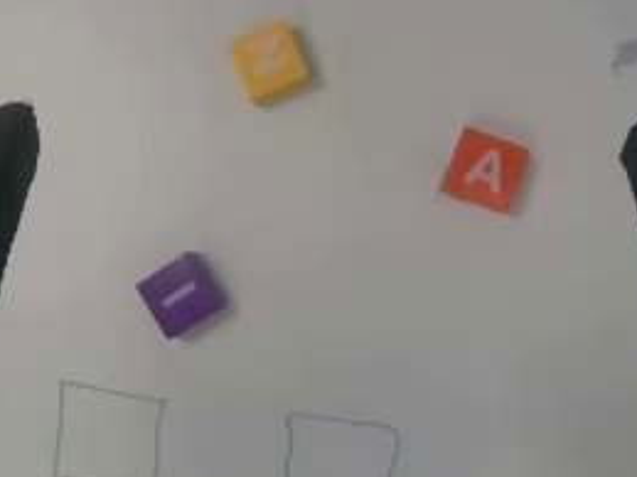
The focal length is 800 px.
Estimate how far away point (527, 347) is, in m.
0.353
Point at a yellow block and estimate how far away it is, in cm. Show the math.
Position in the image: (269, 62)
Opposite edges: (257, 31), (282, 93)
Size in the image = √((282 - 257)² + (93 - 31)²) = 67 px
True size ≈ 3.1 cm
Depth = focal length · true size / size in the image = 800 · 3.1 / 67 = 37.0 cm
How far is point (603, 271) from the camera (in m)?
0.351
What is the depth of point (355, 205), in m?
0.371
